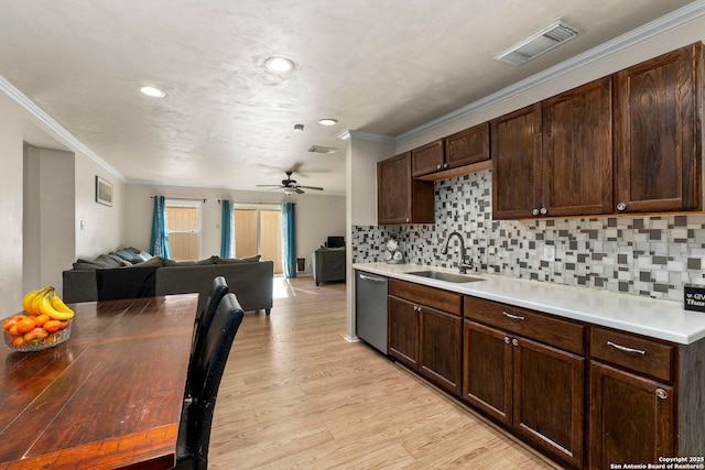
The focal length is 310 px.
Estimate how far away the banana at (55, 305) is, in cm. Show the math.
Edges: (46, 293), (70, 319)
True span ≈ 14.9 cm
Span in pixels = √((70 - 46)² + (319 - 293)²) = 35 px
Depth = focal length × true span / span in pixels = 310 × 14.9 / 35 = 132.0 cm
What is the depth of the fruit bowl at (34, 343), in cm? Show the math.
Edges: (4, 343), (71, 333)
True span ≈ 25.9 cm
Span in pixels = √((71 - 4)² + (343 - 333)²) = 68 px
Depth = focal length × true span / span in pixels = 310 × 25.9 / 68 = 118.1 cm
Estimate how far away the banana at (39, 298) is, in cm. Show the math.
Edges: (22, 300), (50, 299)
True span ≈ 11.8 cm
Span in pixels = √((50 - 22)² + (300 - 299)²) = 28 px
Depth = focal length × true span / span in pixels = 310 × 11.8 / 28 = 130.6 cm
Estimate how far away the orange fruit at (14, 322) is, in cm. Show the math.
Edges: (3, 330), (23, 314)
True span ≈ 9.5 cm
Span in pixels = √((23 - 3)² + (330 - 314)²) = 26 px
Depth = focal length × true span / span in pixels = 310 × 9.5 / 26 = 113.3 cm
